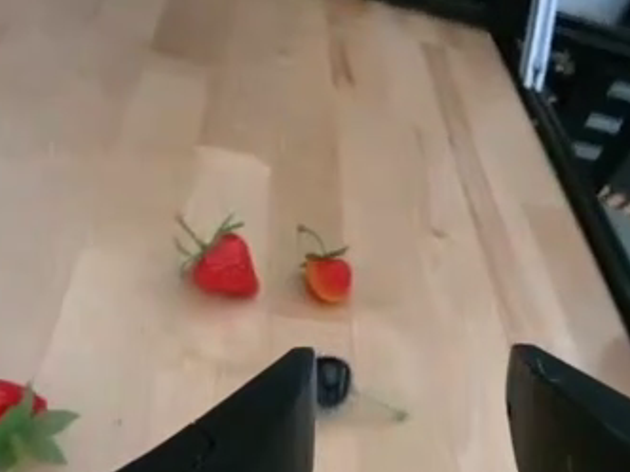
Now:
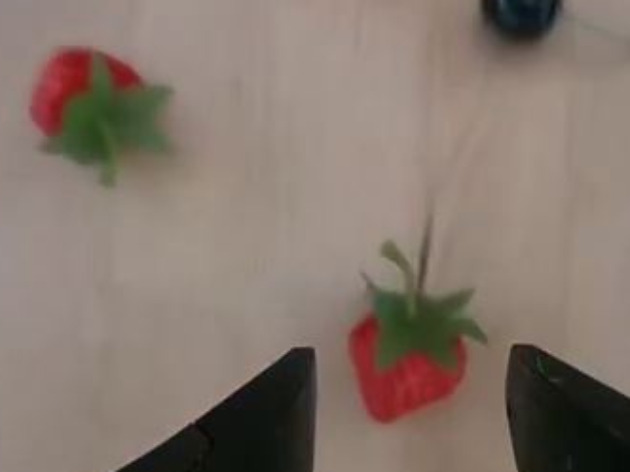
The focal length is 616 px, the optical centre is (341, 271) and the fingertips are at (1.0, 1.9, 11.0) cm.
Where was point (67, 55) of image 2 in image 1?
out of view
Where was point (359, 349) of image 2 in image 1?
out of view
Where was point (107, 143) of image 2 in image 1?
[15, 451]
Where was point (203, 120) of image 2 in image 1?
[89, 444]
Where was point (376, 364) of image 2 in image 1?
out of view
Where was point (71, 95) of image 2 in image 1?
[0, 409]
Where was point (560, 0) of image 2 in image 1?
[350, 382]
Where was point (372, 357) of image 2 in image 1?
out of view
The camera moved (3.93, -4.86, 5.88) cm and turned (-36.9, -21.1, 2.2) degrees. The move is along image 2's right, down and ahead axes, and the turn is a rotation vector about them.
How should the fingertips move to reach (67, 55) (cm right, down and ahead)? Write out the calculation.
Same point in image 1: out of view, so can't triangulate
Estimated depth ~ 17.4 cm
Right of the camera = (x - centre x) * depth / focal length = (67 - 341) * 17.4 / 616 = -7.7 cm
Down from the camera = (y - centre y) * depth / focal length = (55 - 271) * 17.4 / 616 = -6.1 cm
Offset = (right, down, depth) - fingertips = (-7.7, -6.1, 17.4) - (1.0, 1.9, 11.0) = (-8.7, -8.0, 6.4) cm
Would the fingertips close on that exact spot? no
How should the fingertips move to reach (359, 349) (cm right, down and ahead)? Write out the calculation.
Same point in image 1: out of view, so can't triangulate
Estimated depth ~ 16.9 cm
Right of the camera = (x - centre x) * depth / focal length = (359 - 341) * 16.9 / 616 = 0.5 cm
Down from the camera = (y - centre y) * depth / focal length = (349 - 271) * 16.9 / 616 = 2.1 cm
Offset = (right, down, depth) - fingertips = (0.5, 2.1, 16.9) - (1.0, 1.9, 11.0) = (-0.5, 0.2, 5.9) cm
Would the fingertips close on that exact spot? no
